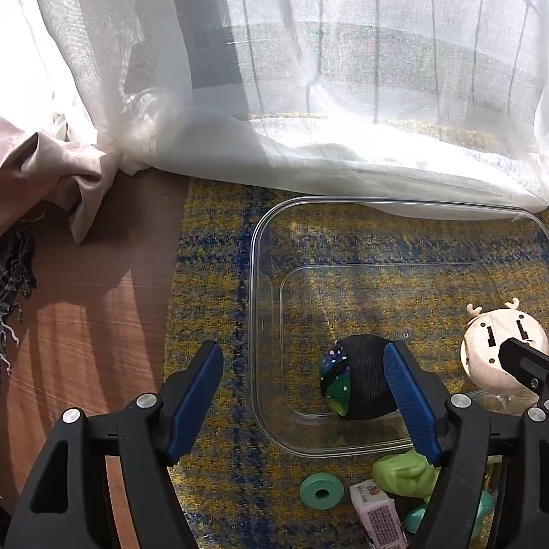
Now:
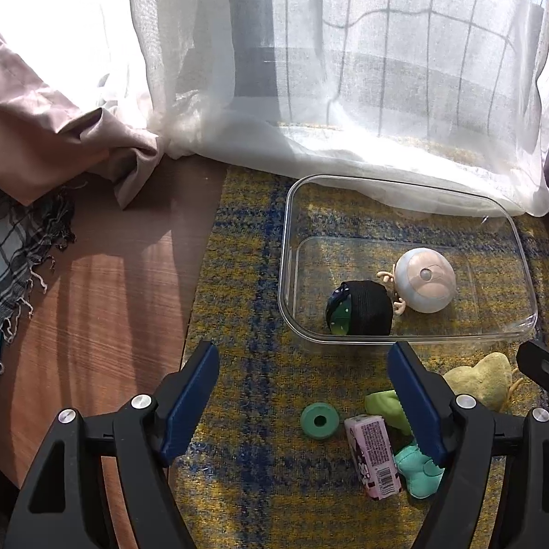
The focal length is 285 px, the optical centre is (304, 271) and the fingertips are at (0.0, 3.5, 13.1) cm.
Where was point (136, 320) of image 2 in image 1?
[107, 382]
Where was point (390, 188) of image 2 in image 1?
[393, 205]
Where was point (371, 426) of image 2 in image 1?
[379, 511]
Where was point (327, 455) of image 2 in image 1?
[332, 520]
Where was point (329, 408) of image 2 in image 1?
[332, 480]
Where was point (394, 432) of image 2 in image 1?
[403, 500]
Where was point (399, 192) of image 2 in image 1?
[404, 206]
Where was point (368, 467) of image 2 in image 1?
[376, 546]
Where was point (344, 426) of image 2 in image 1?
[349, 493]
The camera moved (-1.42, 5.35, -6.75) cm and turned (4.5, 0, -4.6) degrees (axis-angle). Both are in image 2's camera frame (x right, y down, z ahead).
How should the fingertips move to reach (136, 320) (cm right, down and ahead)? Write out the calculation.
In image 1: (107, 382)
Lens distortion: too large to triangulate
Depth by eye ≈ 27.2 cm
Right of the camera ≈ -18.6 cm
Down from the camera ≈ 5.4 cm
From the fingertips = (right, down, depth) - fingertips = (-18.6, 5.4, 27.2) - (0.0, 3.5, 13.1) = (-18.6, 1.9, 14.1) cm
If I closed now, would that point be between the fingertips? no
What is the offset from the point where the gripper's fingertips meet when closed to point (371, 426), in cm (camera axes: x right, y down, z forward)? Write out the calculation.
In image 1: (379, 511)
Lens distortion: too large to triangulate
Depth by eye ≈ 19.1 cm
Right of the camera ≈ 5.1 cm
Down from the camera ≈ 11.9 cm
From the fingertips = (right, down, depth) - fingertips = (5.1, 11.9, 19.1) - (0.0, 3.5, 13.1) = (5.1, 8.4, 6.0) cm
If I closed now, would that point be between the fingertips? no
